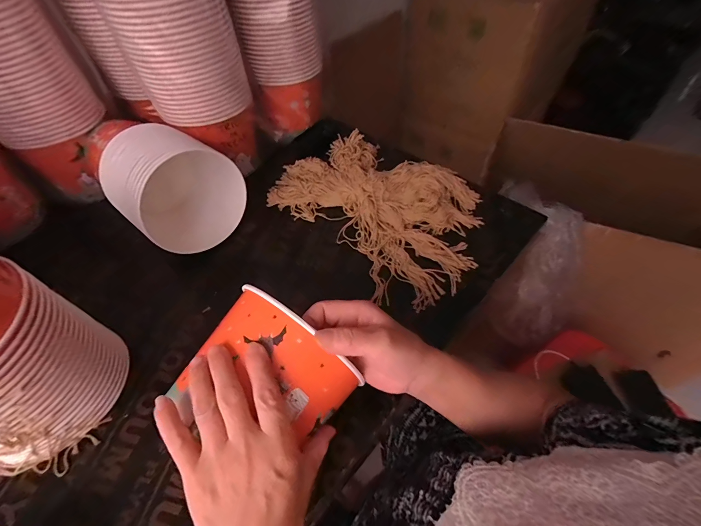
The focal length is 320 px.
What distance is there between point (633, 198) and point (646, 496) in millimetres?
1442

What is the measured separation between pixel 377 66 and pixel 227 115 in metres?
1.03

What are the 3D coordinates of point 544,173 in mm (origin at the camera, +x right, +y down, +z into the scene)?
(731, -338, 1219)

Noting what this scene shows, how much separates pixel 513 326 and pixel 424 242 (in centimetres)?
44.0

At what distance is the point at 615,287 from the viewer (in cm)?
73.9

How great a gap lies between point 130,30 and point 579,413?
701 mm

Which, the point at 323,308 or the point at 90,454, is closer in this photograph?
the point at 323,308

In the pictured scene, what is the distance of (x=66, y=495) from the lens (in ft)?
1.09

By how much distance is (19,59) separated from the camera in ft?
1.50

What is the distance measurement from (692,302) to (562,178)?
662mm

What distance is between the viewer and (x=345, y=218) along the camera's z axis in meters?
0.57

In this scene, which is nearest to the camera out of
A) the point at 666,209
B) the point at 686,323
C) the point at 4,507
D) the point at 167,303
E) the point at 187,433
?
the point at 187,433

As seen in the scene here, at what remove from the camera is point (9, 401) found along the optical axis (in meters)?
0.29

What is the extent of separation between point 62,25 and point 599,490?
2.779 feet

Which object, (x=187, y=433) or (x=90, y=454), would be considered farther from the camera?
(x=90, y=454)

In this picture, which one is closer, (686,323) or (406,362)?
(406,362)

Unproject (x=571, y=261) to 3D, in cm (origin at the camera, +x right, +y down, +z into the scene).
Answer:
(48.6, -0.3, 71.1)

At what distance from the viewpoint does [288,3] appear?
20.63 inches

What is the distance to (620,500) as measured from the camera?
20.0cm

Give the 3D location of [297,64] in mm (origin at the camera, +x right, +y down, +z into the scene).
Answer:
(-98, -367, 597)

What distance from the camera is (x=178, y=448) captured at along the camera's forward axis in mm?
235

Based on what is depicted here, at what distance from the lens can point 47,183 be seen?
60.9 cm

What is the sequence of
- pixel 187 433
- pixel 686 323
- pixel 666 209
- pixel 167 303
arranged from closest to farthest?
pixel 187 433 < pixel 167 303 < pixel 686 323 < pixel 666 209
